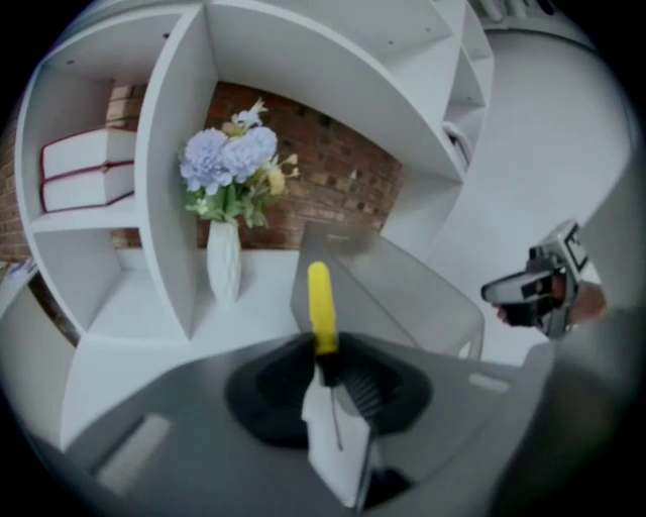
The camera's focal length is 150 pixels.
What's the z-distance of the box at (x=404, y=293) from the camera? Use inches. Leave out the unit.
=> 14.4
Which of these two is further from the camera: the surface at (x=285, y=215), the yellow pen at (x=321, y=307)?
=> surface at (x=285, y=215)
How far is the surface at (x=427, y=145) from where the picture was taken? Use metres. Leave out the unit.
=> 0.278
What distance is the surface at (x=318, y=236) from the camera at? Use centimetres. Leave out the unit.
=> 25.1
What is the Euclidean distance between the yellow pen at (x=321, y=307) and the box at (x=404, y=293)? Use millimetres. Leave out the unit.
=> 326
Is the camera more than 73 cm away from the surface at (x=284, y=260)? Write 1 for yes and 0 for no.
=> 0
